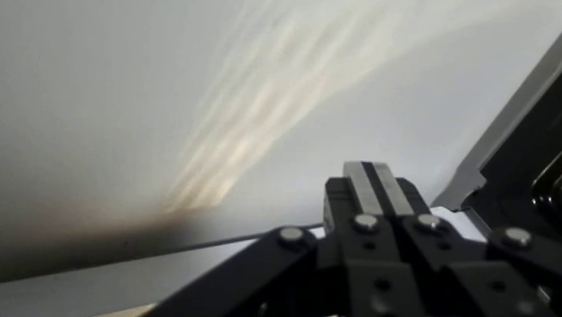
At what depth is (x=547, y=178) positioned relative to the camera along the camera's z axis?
13.72 inches

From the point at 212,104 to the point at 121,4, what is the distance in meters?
0.069

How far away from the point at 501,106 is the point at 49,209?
0.292m

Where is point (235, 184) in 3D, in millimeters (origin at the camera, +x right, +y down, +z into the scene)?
(-25, 14, 294)

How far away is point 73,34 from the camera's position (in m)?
0.186

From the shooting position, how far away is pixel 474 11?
27.8cm

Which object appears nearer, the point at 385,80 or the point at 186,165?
the point at 186,165

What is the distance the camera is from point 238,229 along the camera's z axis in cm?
32.8

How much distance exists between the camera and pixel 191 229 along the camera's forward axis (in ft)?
1.004

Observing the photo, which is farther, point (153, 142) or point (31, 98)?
point (153, 142)

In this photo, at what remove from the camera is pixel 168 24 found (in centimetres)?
20.1

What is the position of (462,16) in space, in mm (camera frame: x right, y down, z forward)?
(96, -75, 277)

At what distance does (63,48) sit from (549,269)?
169 millimetres

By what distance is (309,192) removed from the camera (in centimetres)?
33.4

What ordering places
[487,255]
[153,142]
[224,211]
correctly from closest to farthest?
[487,255] < [153,142] < [224,211]

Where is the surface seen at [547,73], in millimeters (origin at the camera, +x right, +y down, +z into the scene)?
(171, -55, 341)

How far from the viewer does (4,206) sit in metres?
0.231

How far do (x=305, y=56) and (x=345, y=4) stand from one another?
1.19 inches

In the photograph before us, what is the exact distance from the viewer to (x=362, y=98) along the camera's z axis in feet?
0.948

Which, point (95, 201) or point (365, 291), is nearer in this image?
point (365, 291)

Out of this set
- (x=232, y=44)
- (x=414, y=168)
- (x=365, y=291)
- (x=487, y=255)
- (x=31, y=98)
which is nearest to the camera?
(x=365, y=291)

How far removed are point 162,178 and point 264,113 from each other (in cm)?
6.1

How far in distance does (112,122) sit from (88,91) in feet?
0.069
